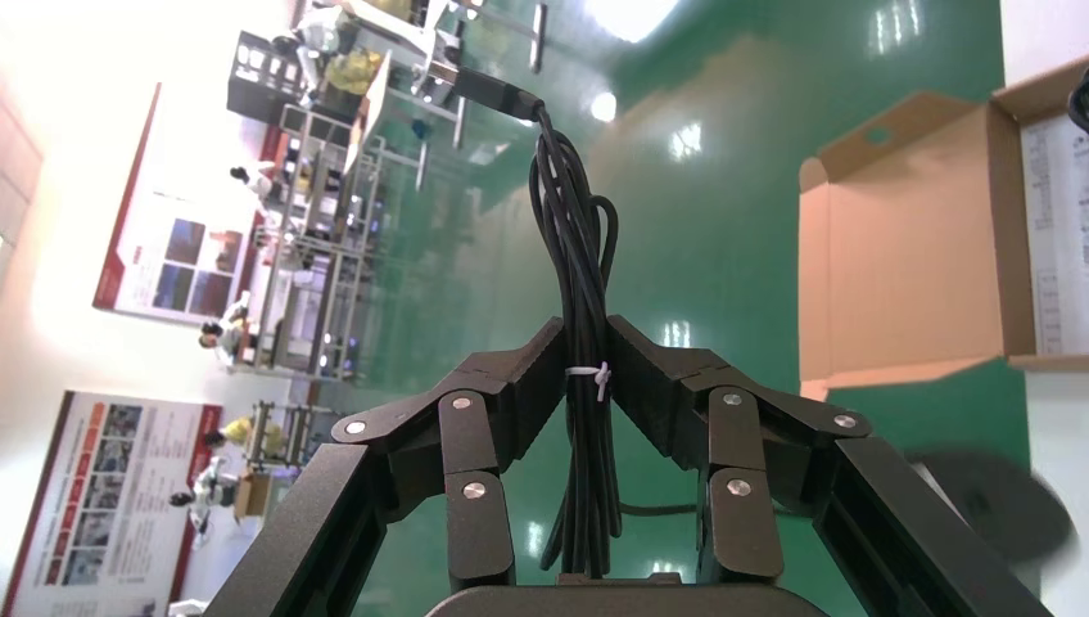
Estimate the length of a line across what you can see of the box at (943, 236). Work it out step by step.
Actual span: about 25.4 cm
Edge pixels: (943, 97), (943, 375)
Span in the image = 375 - 97 = 278 px
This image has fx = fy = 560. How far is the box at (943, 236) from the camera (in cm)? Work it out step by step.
Depth = focal length * actual span / span in the image = 560 * 25.4 / 278 = 51.2 cm
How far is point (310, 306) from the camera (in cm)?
583.7
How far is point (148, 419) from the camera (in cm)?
558.5
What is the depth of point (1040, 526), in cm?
42.2
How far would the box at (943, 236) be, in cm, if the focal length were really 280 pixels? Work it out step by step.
Depth = focal length * actual span / span in the image = 280 * 25.4 / 278 = 25.6 cm
